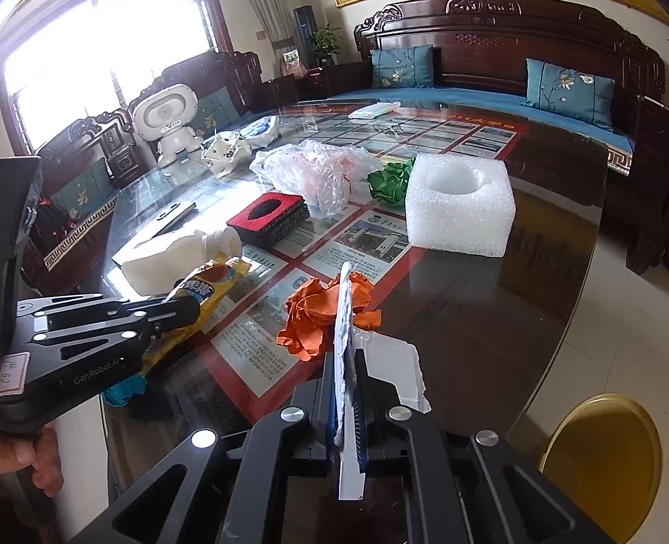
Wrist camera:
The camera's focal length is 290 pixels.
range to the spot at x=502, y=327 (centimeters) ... 16.0
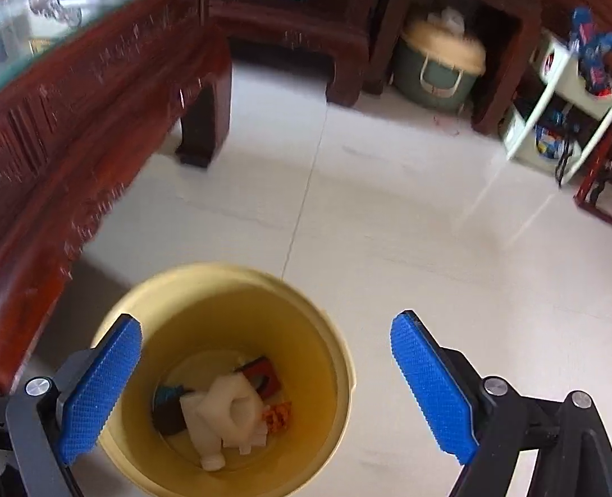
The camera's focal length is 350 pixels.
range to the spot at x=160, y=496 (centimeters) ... 23.9
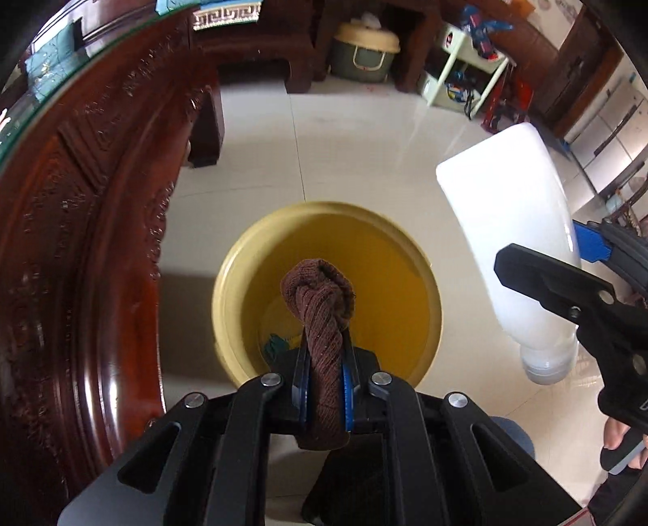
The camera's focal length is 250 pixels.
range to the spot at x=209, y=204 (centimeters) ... 60.2
